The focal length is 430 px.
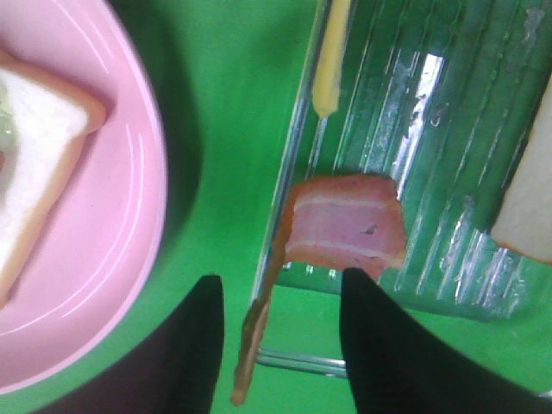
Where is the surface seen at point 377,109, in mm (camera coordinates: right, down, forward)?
(45, -36, 190)

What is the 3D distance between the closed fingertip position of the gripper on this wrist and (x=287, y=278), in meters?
0.09

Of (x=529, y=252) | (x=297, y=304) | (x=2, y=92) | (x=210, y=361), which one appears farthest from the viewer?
(x=297, y=304)

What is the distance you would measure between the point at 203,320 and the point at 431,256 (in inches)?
5.85

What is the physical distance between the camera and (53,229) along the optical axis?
193mm

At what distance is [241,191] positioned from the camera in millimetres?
198

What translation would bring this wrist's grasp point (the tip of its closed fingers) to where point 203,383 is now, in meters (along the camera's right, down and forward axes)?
(-0.015, 0.009, -0.030)

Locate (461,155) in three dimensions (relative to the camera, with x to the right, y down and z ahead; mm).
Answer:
(85, -16, 198)

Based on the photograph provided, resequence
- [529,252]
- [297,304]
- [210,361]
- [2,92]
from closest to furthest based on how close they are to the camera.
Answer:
[210,361] → [2,92] → [529,252] → [297,304]

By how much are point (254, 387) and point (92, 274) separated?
104 mm

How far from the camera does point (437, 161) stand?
0.20 m

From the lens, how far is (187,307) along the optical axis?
9.7 centimetres

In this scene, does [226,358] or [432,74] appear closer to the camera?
[432,74]

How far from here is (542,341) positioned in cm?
23.0

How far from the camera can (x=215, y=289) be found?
10.6 cm

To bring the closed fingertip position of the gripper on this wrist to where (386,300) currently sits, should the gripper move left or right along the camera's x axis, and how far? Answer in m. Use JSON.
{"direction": "right", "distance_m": 0.025}

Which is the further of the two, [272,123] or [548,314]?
[548,314]

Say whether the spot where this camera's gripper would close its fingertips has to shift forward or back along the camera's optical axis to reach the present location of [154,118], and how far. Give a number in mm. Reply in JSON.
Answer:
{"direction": "forward", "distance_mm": 32}

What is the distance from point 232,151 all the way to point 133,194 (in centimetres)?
4.6

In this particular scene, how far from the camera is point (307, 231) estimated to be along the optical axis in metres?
0.19

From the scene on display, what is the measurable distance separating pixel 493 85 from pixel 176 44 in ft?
0.45

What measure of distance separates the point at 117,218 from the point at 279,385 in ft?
0.40

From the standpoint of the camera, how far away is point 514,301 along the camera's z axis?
22.0cm

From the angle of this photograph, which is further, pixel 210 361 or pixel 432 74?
pixel 432 74

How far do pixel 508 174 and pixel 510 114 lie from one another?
27 millimetres

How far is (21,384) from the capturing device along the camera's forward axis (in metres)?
0.18

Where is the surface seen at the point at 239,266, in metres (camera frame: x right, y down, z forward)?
(-0.018, 0.037, 0.209)
